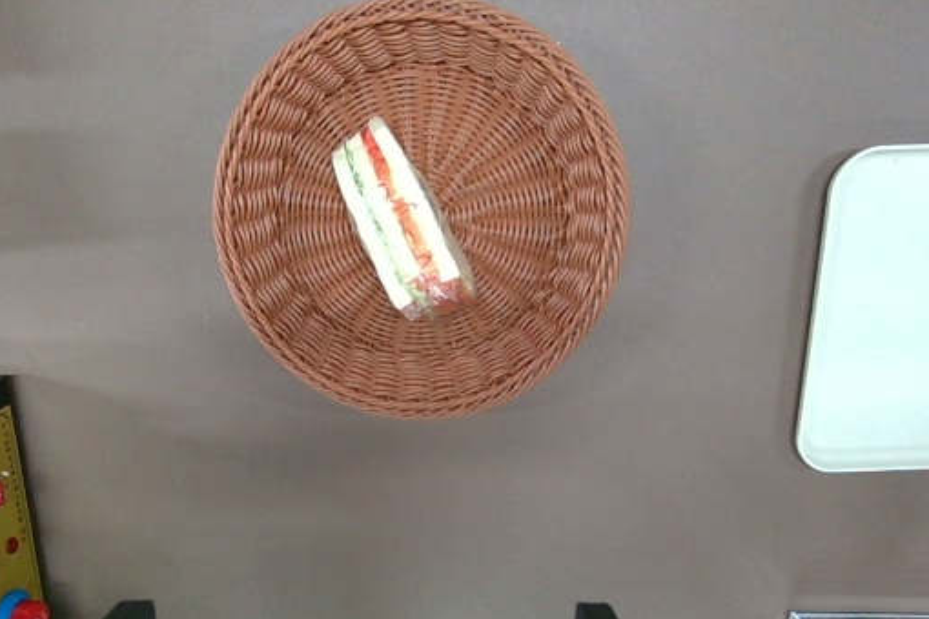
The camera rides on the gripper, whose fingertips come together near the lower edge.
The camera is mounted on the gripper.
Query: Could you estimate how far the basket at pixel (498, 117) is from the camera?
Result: From the lens, the basket at pixel (498, 117) is about 514 mm away.
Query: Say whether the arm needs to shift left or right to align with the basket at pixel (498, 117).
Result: Compared with the jaws, the basket at pixel (498, 117) is off to the right.
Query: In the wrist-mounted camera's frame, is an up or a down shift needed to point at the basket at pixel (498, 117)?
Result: To aim directly at the basket at pixel (498, 117), the end effector must shift, in its own camera frame, up.
